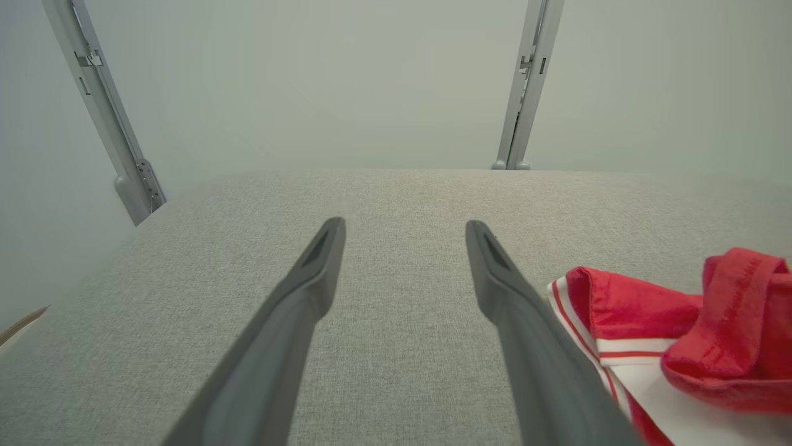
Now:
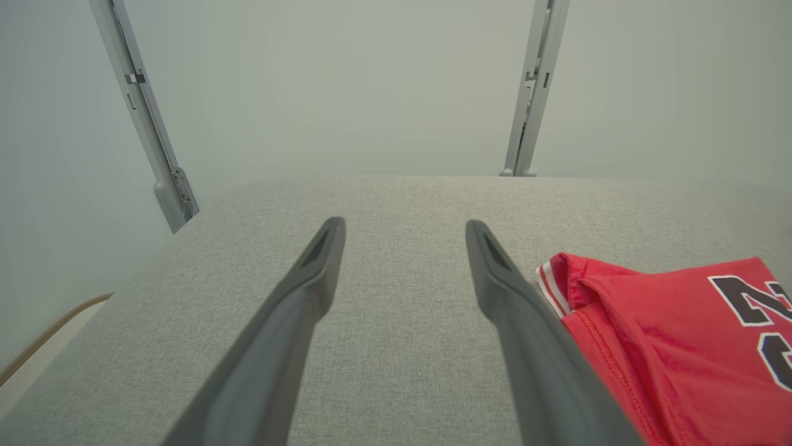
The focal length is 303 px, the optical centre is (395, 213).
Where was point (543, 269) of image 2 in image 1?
[557, 285]
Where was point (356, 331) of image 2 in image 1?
[326, 370]
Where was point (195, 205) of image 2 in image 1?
[164, 200]
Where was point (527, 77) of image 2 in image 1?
[522, 63]
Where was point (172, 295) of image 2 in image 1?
[103, 320]
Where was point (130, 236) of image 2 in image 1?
[87, 236]
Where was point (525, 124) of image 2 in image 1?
[518, 113]
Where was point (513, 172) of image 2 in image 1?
[506, 164]
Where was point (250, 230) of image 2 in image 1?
[206, 235]
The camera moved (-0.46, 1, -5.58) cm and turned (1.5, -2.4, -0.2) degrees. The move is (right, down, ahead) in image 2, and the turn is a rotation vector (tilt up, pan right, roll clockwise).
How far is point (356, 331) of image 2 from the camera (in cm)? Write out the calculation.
In image 1: (326, 370)
Lens distortion: small
Corrected for the turn = (326, 370) rotated by (-1.5, 2.4, 0.2) degrees = (338, 379)
Parallax in y = 379 - 331 = 48 px
Pixels from centre = 379 - 213 = 166 px
Depth = (focal length * move down - pixels from centre * move ahead) / parallax = (303 * 1 - 166 * (-5.58)) / 48 = (303 - (-926.28)) / 48 = 1229.28 / 48 = 25.6 cm
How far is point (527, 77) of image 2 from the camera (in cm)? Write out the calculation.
In image 1: (522, 63)
Lens distortion: small
Corrected for the turn = (522, 63) rotated by (-1.5, 2.4, 0.2) degrees = (536, 71)
Parallax in x = 536 - 527 = 9 px, too small to triangulate
Depth by eye ~ 76.3 cm
